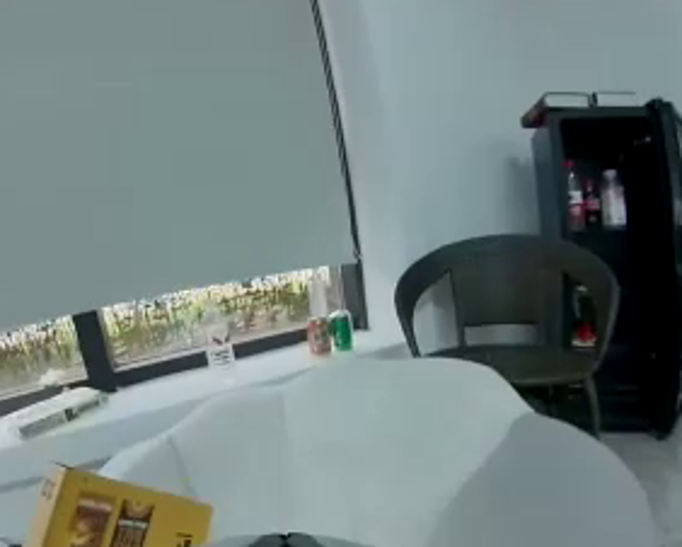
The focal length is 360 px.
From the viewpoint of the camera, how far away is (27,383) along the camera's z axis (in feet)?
2.790

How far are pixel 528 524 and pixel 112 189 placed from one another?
1167 mm

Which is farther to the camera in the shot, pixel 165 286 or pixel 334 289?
pixel 334 289

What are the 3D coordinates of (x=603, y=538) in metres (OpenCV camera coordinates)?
(0.285, 0.250, 0.279)

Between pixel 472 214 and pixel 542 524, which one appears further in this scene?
pixel 472 214

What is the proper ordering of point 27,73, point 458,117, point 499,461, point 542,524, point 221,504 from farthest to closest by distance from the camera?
point 458,117, point 27,73, point 221,504, point 499,461, point 542,524

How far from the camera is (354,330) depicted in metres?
1.371

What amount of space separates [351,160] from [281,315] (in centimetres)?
60.1

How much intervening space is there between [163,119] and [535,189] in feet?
4.586

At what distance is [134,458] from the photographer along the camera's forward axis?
0.560m

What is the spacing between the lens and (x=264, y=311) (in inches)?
50.35

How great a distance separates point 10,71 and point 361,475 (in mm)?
1392

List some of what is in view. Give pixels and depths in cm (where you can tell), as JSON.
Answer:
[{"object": "book", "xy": [107, 524]}, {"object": "dark chair", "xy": [506, 301], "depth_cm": 104.9}, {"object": "black cabinet", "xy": [615, 262], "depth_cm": 112.6}]

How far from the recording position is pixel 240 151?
1.126 m

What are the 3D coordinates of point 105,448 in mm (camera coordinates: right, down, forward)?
(-555, 396, 678)

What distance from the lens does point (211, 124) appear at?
3.555ft

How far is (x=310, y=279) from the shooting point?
1372mm

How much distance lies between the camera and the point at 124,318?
40.17 inches
